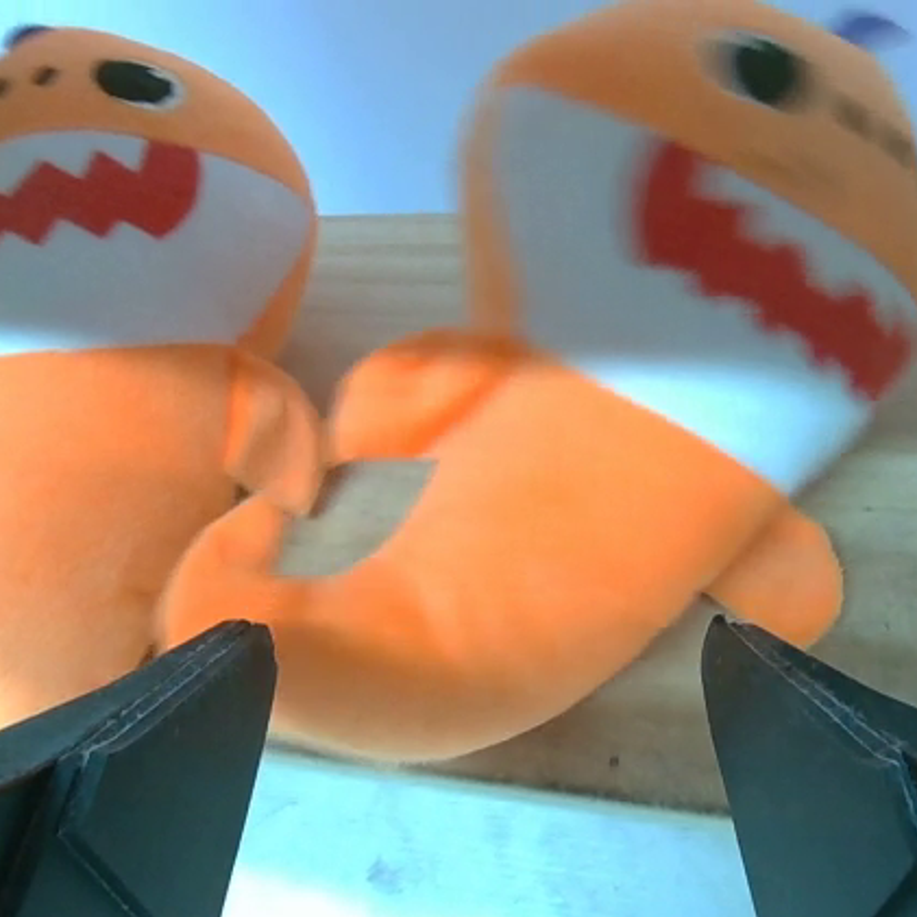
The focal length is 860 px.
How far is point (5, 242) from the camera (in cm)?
20.0
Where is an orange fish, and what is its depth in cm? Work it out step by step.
Position in the image: (702, 238)
Endpoints: (402, 758), (854, 45)
Size in the image = √((854 − 402)² + (758 − 45)²) = 844 px
True size ≈ 18.3 cm
Distance = focal length × true size / size in the image = 860 × 18.3 / 844 = 18.6 cm
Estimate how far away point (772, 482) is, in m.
0.19
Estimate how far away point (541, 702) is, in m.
0.18
